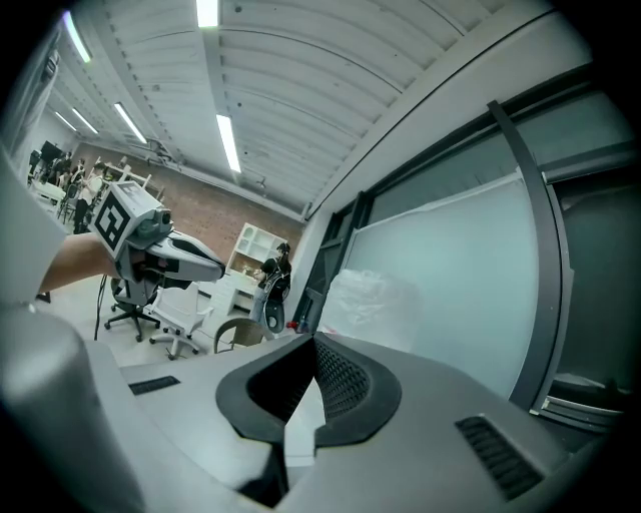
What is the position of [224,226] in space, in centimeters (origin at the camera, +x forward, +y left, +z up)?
(329.2, 228.4, 73.8)

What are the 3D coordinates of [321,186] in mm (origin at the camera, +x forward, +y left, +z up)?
(2668, -36, 1315)

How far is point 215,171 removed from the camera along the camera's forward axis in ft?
9.93

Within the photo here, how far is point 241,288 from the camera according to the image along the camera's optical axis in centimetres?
290.8

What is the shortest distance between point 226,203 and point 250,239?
1.21 meters

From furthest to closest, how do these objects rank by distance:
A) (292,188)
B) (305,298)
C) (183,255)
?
1. (292,188)
2. (305,298)
3. (183,255)

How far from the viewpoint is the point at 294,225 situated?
3.85 m

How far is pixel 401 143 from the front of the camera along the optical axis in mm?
1098

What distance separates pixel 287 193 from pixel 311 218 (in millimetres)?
803

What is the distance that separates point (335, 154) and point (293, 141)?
61.2 centimetres

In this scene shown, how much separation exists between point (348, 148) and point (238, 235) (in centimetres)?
301.1

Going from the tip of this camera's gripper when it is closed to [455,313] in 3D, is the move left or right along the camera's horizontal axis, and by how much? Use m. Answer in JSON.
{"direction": "right", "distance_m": 0.642}

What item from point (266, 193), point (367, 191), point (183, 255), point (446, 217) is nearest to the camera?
point (183, 255)

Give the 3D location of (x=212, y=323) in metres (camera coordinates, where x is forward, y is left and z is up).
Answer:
(2.127, 1.789, -1.110)

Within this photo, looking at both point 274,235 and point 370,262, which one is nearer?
point 370,262

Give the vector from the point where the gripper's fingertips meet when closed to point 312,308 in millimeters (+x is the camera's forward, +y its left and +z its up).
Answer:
(2334, 94, -792)

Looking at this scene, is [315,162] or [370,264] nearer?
[370,264]

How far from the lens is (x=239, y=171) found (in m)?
2.29

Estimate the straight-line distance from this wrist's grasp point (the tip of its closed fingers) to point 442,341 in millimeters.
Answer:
808

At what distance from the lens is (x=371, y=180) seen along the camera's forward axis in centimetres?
172.8

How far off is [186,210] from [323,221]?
337.7 cm

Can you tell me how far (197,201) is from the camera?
3.05 m

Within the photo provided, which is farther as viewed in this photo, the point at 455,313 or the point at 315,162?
the point at 315,162

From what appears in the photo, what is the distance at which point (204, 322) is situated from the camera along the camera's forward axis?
1.38 m

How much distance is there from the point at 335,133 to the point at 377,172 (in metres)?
0.69

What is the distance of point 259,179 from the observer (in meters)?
3.02

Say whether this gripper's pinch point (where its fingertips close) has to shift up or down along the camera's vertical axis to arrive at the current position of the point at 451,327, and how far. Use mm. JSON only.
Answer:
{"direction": "down", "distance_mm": 271}
